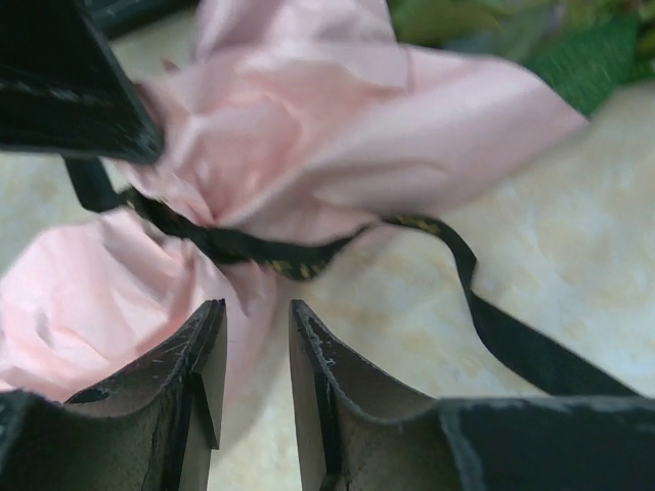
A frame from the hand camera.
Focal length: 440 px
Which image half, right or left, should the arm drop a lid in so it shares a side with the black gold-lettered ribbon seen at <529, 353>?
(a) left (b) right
(b) right
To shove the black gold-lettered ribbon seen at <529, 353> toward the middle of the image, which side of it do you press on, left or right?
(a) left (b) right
(b) right
